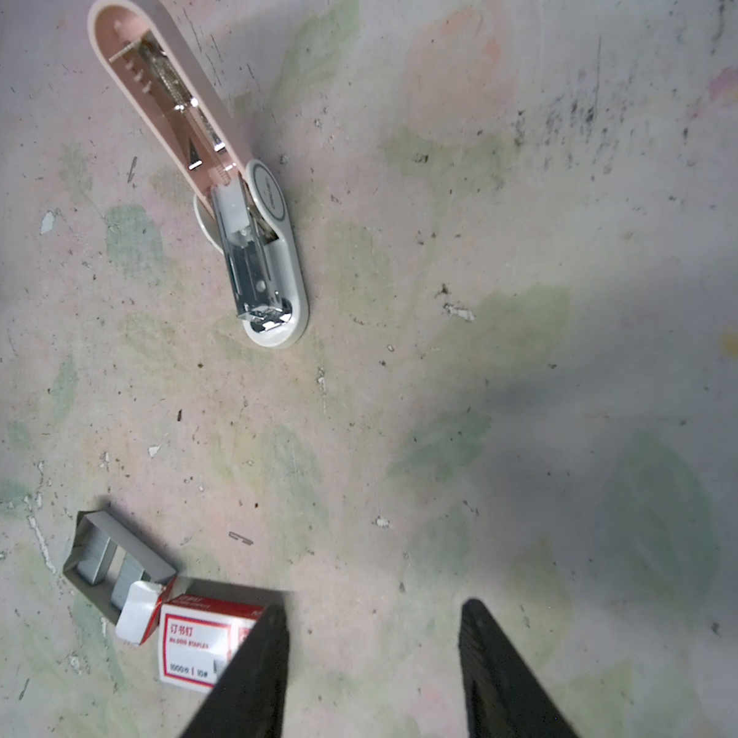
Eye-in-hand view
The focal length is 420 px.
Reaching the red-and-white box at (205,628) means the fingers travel 0.064 m left, 0.067 m down and 0.046 m forward.
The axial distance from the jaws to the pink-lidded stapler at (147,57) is 0.100 m.
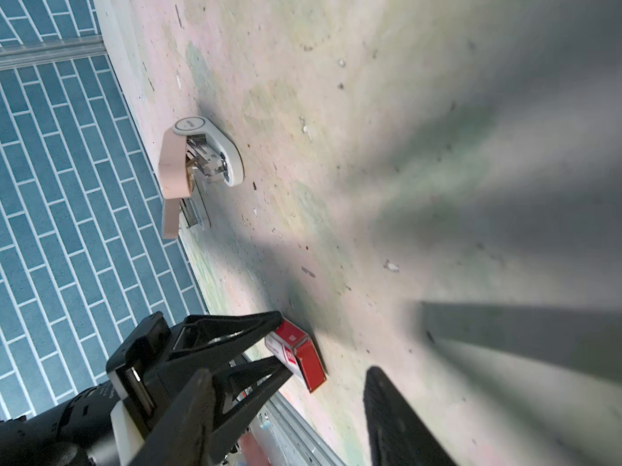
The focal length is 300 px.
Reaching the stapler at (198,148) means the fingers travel 0.054 m left, 0.034 m up and 0.134 m forward.
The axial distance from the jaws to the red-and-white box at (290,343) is 0.065 m.
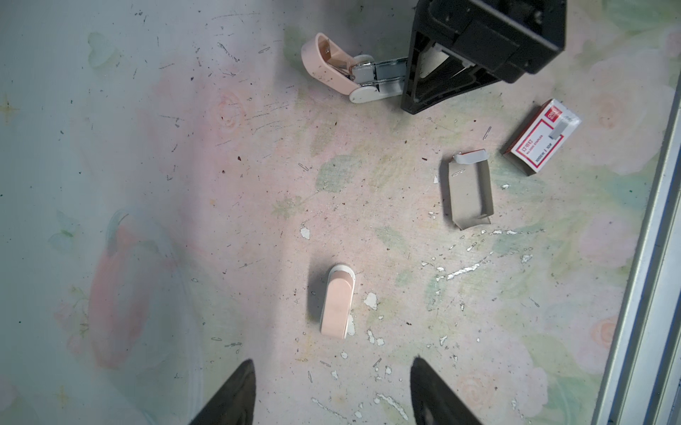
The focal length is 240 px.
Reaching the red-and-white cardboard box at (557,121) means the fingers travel 0.195 m right, 0.075 m up and 0.158 m forward.
